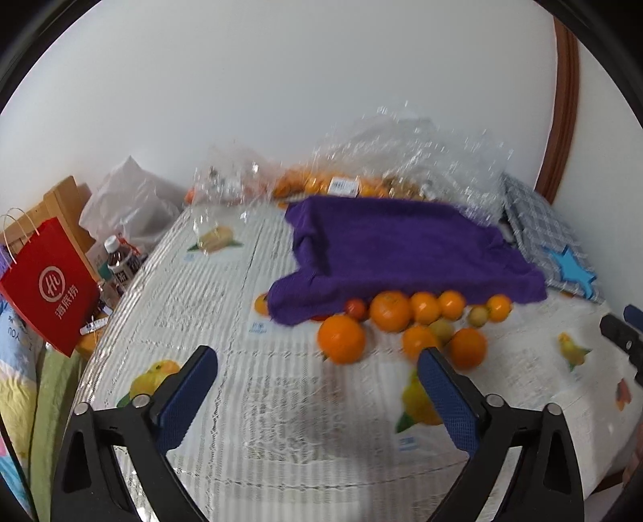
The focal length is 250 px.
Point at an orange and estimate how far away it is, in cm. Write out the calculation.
Pixel: (340, 336)
Edges: (317, 339), (365, 339)
Size in the image = 365 − 317 = 48 px
Physical size ≈ 3.9 cm
Depth = focal length × physical size / size in the image = 250 × 3.9 / 48 = 20.3 cm
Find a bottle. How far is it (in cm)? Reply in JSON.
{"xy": [123, 263], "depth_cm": 34.5}
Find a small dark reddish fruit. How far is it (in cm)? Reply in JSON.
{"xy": [356, 308], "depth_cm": 23.6}
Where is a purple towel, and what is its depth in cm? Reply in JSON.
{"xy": [362, 247], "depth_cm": 33.7}
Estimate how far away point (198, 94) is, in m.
0.382
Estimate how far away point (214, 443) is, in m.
0.148
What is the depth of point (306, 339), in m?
0.228
